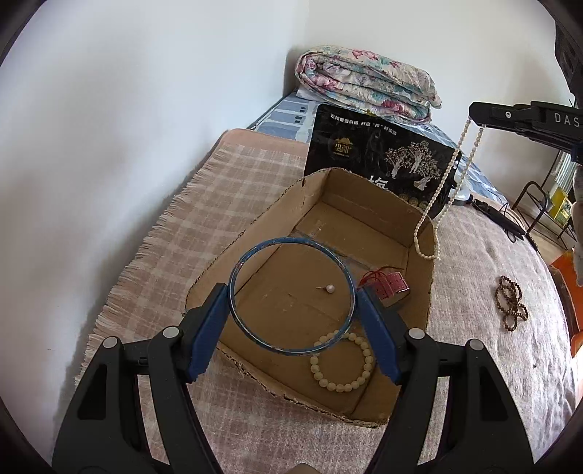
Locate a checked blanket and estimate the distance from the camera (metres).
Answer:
(226, 190), 0.337 metres

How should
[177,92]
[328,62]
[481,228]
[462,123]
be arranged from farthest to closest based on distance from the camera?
[462,123]
[328,62]
[481,228]
[177,92]

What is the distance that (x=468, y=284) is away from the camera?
26.1 cm

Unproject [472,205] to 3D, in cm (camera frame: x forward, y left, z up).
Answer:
(44.5, -47.0, 6.4)

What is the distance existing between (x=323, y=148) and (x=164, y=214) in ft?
0.784

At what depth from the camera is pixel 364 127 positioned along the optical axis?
276 millimetres

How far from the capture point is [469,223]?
384 mm

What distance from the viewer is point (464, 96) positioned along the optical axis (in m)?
1.068

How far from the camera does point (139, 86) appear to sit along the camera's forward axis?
174 mm

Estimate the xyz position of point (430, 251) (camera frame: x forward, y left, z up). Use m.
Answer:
(0.222, -0.159, -0.024)

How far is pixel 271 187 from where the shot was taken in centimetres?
35.8

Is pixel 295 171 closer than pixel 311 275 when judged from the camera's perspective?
No

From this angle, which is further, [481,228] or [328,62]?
[328,62]

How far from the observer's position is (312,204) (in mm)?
315

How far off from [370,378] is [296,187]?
219 mm

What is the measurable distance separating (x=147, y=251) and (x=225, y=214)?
117 millimetres

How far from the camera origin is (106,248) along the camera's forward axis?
195 millimetres

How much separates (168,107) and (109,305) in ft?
0.865
